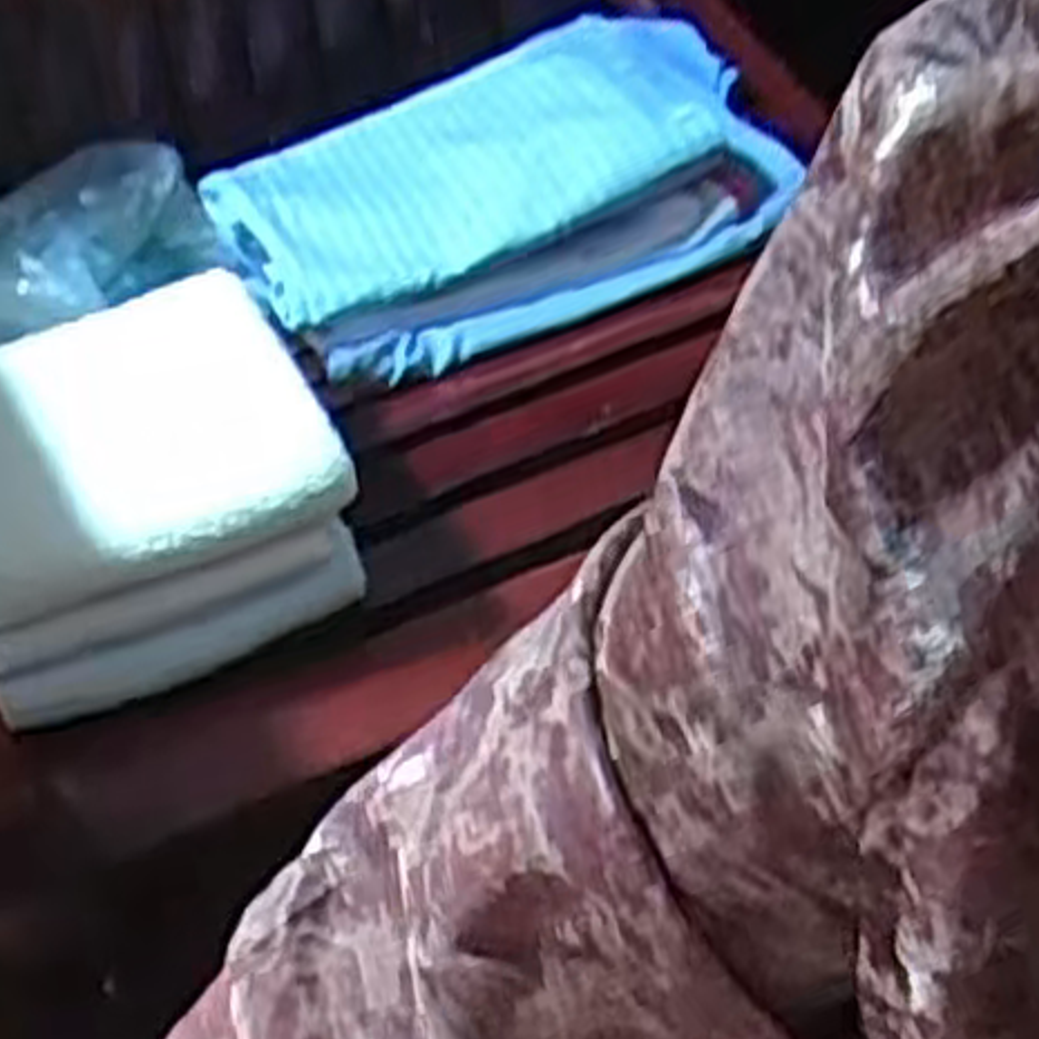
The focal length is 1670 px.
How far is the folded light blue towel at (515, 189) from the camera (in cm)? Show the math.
Edges: (248, 284), (736, 74)
True size ≈ 29.4 cm
Apparent size = √((736 − 248)² + (284 − 74)²) = 531 px
Distance = focal length × true size ÷ apparent size = 1670 × 29.4 ÷ 531 = 92.5 cm
